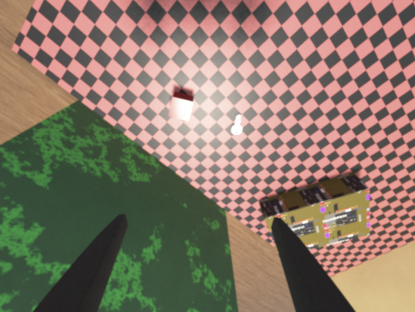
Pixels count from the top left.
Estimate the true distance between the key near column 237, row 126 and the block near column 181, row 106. around 11.0 cm
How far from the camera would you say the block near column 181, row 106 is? around 31.8 cm
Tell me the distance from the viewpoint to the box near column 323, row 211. around 41.9 cm
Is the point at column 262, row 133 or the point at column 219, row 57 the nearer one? the point at column 219, row 57
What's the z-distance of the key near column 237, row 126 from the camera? around 36.9 cm
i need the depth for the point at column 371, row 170 around 43.3 cm
